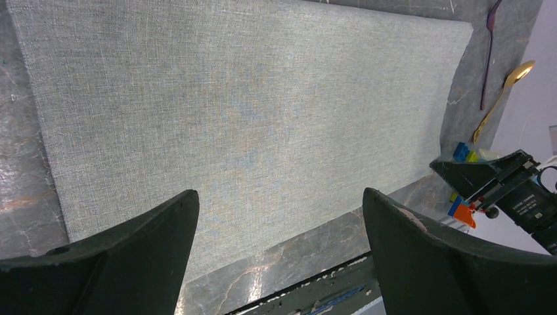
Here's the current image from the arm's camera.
### Are my finger tips less than 8 inches off from the fabric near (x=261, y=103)?
yep

